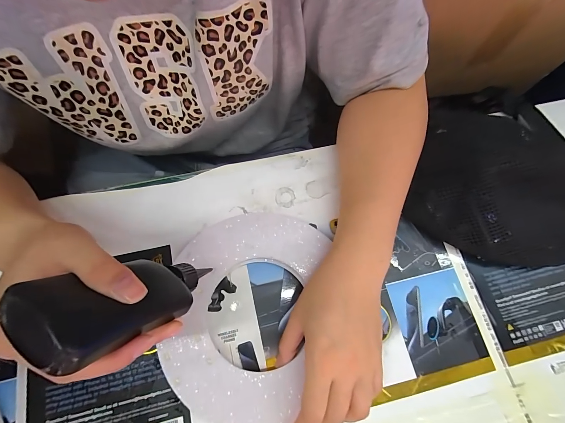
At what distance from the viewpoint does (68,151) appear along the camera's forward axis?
419 millimetres

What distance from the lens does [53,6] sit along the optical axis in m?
0.21

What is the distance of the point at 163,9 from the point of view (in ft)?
0.74

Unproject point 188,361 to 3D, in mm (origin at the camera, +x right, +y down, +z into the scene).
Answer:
(-85, 135, 247)

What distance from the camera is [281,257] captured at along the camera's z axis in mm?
279

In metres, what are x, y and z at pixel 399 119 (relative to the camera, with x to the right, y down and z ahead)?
(0.121, -0.096, 0.282)

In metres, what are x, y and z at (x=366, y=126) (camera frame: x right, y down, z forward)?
(0.090, -0.090, 0.290)

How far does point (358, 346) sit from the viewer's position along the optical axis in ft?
0.69

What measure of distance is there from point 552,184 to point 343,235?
0.24m

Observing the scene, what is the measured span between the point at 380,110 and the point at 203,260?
0.790 feet

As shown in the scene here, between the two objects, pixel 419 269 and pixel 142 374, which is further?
pixel 419 269

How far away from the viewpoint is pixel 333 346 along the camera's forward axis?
8.14 inches

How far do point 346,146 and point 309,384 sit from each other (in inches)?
9.03

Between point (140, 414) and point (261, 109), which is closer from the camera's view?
point (140, 414)

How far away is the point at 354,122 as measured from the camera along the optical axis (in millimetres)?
301

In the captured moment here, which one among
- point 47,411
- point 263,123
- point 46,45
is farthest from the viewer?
point 263,123

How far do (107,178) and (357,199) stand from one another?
1.165 feet

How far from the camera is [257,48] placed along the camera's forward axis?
25.3 cm

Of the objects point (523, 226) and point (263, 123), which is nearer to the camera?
point (523, 226)

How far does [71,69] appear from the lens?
23.2 centimetres

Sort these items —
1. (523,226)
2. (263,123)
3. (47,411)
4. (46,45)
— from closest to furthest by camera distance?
1. (46,45)
2. (47,411)
3. (523,226)
4. (263,123)

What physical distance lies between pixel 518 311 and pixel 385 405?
169 mm

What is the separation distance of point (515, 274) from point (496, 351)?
0.285 ft
